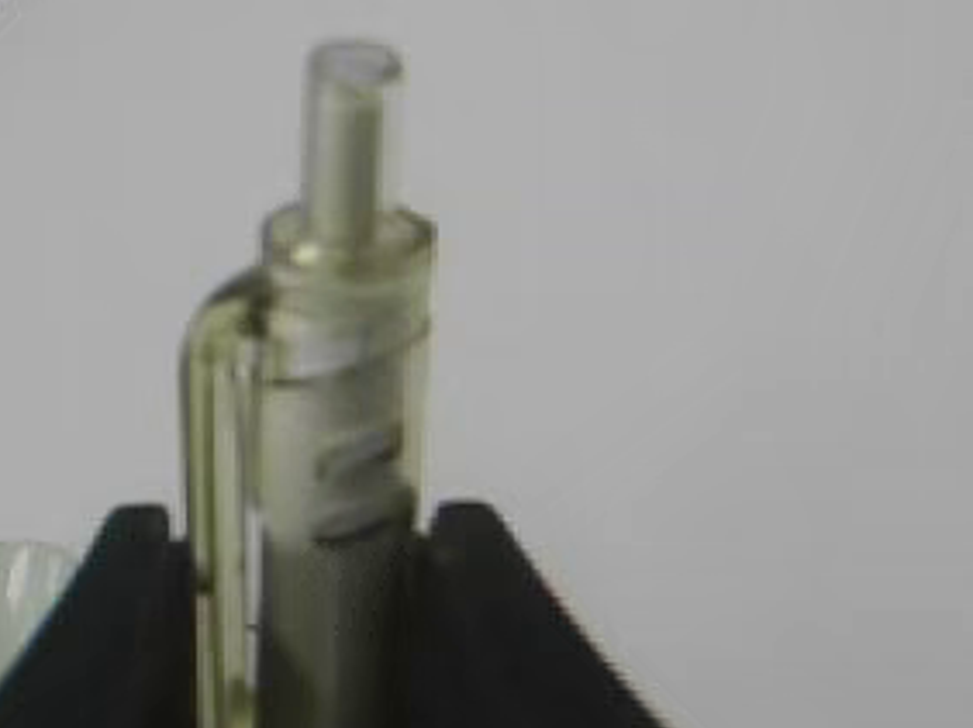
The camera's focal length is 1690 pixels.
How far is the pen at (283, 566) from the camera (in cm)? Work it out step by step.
Physical size ≈ 1.3 cm
Opposite edges: (198, 561), (398, 573)
Apparent size = √((398 - 198)² + (573 - 561)²) = 200 px
Depth = focal length × physical size / apparent size = 1690 × 1.3 / 200 = 11.0 cm
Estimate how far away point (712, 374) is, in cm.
40.0
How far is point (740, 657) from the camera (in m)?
0.341
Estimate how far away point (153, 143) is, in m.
0.627
